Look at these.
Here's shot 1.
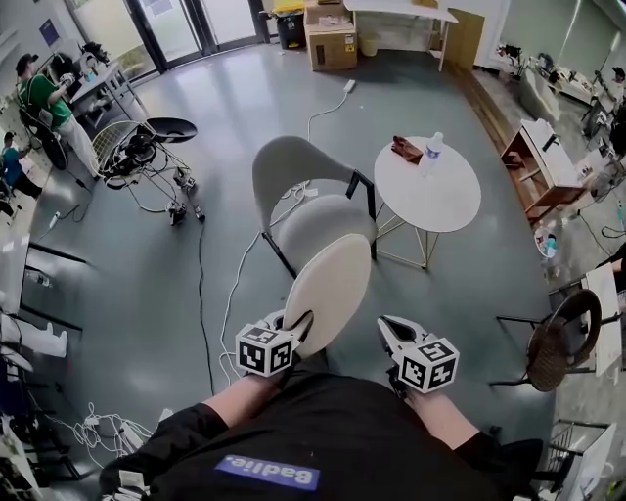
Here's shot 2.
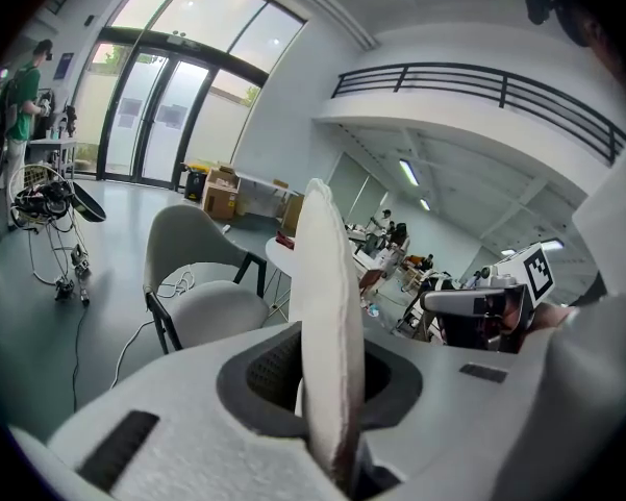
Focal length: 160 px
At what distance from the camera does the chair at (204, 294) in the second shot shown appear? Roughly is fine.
~0.6 meters

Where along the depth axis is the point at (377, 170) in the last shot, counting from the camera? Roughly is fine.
~4.5 meters

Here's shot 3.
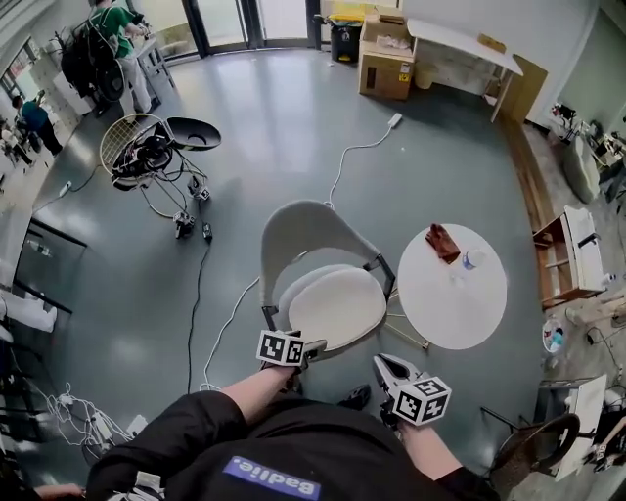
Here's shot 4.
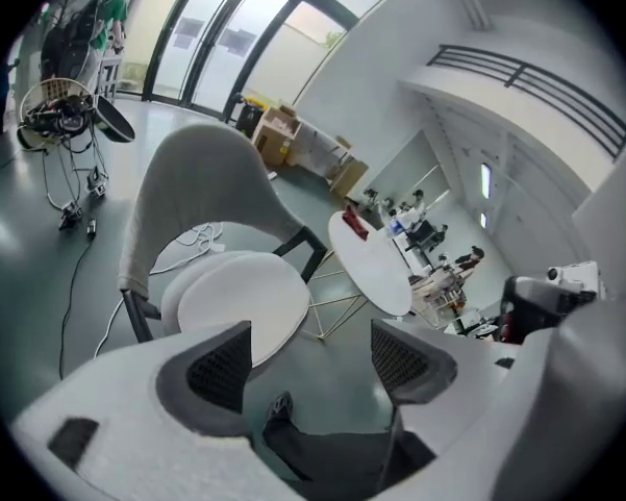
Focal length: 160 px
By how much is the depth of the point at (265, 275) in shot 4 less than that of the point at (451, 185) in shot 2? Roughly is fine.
2.1 meters

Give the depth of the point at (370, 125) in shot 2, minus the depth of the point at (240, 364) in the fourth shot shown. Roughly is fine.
2.4 meters

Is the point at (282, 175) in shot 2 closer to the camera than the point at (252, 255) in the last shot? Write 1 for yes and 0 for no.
0

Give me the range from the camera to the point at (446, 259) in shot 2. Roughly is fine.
~4.2 meters

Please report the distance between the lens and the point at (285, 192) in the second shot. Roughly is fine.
~3.2 meters

